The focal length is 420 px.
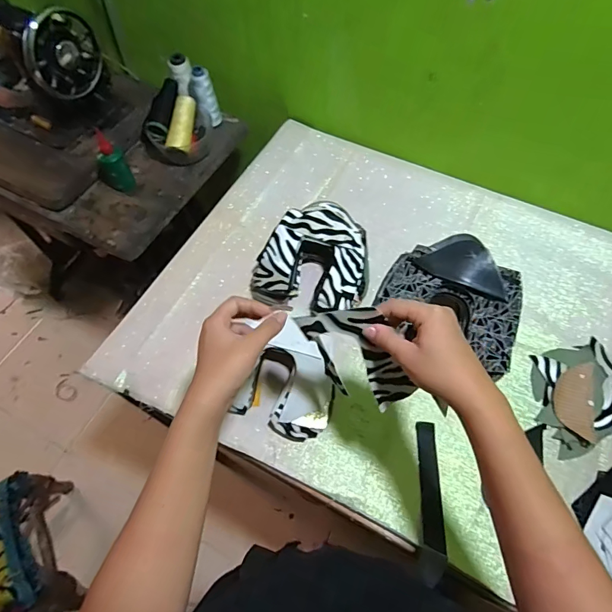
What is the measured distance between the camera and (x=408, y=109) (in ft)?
2.371

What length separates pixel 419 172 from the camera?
794 millimetres

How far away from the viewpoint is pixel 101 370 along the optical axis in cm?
62.8

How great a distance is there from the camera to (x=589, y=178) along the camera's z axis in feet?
2.213

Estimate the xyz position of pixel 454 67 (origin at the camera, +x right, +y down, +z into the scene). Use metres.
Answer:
(0.225, -0.362, 0.637)

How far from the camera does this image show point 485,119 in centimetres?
67.7

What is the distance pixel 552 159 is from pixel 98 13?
906 mm

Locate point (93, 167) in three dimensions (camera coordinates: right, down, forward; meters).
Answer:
(-0.405, -0.265, 0.821)

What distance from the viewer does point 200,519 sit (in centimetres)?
36.0

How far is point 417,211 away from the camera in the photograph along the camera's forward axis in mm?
753

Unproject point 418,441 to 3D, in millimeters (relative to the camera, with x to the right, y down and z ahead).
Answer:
(151, 181, 565)

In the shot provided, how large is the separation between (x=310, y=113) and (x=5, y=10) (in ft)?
1.742

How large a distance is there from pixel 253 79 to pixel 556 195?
2.030 ft

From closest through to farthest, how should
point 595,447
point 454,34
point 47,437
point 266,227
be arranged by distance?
point 595,447, point 454,34, point 266,227, point 47,437

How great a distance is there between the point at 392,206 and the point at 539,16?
1.082ft

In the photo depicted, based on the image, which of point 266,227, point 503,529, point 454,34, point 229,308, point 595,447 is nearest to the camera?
point 503,529

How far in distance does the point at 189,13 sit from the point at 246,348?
0.760 metres

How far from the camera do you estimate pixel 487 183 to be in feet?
2.498

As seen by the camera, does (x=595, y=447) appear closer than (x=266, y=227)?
Yes

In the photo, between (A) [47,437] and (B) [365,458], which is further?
(A) [47,437]

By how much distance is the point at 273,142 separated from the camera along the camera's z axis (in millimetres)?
823

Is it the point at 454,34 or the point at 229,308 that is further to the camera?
the point at 454,34

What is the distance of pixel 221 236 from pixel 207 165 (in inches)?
8.12
